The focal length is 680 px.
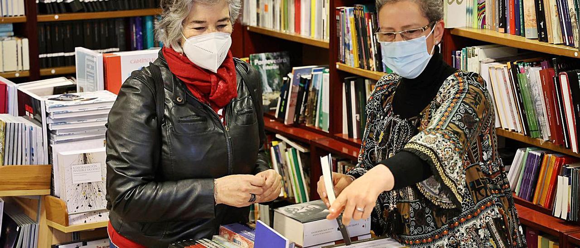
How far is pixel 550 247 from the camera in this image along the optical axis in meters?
2.52

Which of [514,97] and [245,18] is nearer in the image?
[514,97]

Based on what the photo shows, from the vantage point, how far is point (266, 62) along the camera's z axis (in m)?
3.96

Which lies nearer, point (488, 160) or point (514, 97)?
point (488, 160)

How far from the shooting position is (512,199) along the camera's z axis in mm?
1674

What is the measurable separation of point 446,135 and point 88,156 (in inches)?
66.1

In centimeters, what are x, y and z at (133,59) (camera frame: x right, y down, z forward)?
(-72, -29, 312)

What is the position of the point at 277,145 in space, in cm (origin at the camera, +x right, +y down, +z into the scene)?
(-7, 13, 387)

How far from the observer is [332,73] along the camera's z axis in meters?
3.49

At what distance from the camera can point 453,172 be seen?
1.45m

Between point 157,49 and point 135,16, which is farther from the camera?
point 135,16

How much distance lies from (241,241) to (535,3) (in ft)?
4.91

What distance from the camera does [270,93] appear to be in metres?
4.00

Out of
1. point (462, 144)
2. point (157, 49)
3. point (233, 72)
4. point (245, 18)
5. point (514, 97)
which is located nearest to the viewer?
point (462, 144)

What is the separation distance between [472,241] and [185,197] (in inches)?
30.3

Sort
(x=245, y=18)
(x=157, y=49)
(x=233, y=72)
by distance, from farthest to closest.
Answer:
(x=245, y=18) > (x=157, y=49) > (x=233, y=72)

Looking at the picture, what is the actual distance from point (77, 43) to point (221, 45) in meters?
2.84

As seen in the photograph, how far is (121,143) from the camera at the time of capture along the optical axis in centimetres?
183

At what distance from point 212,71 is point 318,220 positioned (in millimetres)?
616

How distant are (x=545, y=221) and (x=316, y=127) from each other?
1.50 m

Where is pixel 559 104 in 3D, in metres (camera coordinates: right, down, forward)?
(0.96, -0.07, 2.42)

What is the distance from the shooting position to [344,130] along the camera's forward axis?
355 cm

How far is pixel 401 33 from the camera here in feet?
5.42
